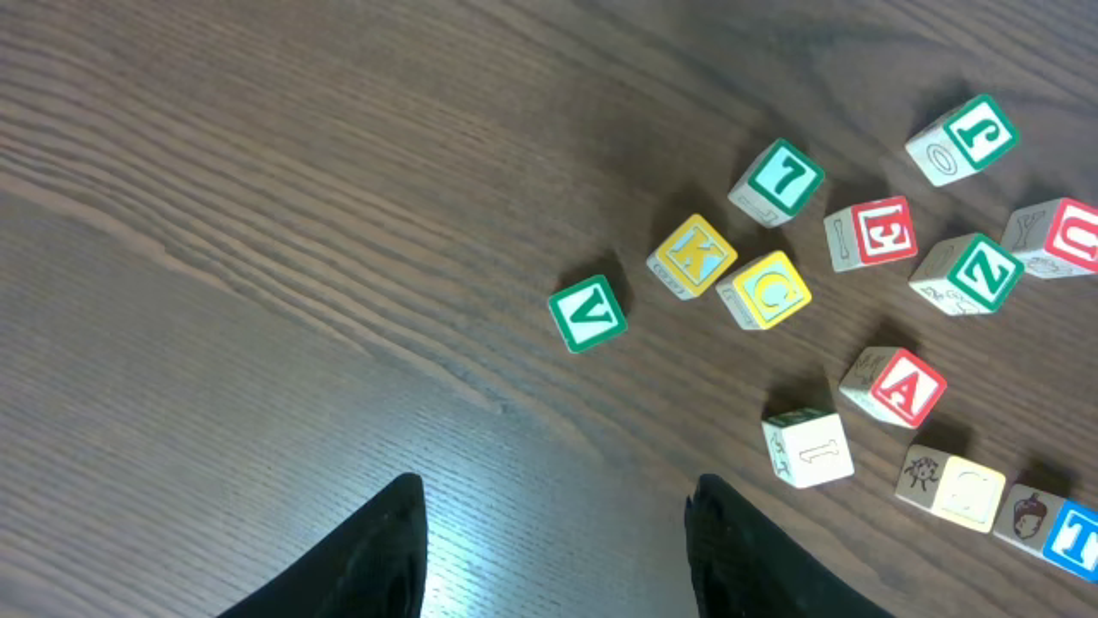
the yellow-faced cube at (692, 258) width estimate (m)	0.034
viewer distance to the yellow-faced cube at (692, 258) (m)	0.271
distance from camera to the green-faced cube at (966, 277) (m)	0.272
